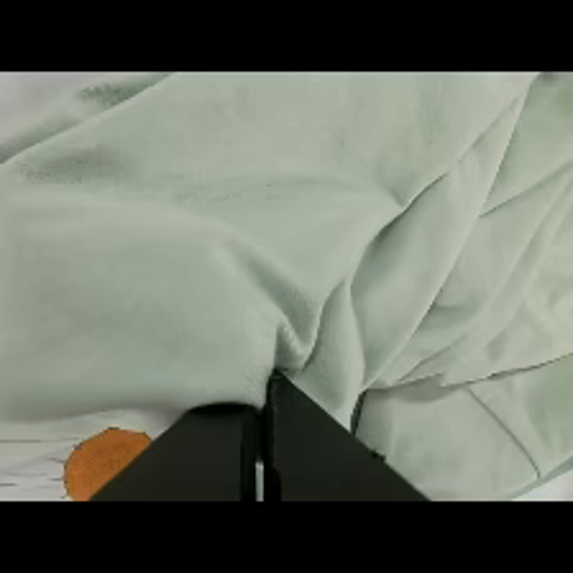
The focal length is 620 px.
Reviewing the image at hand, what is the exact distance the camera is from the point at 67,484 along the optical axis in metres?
0.243
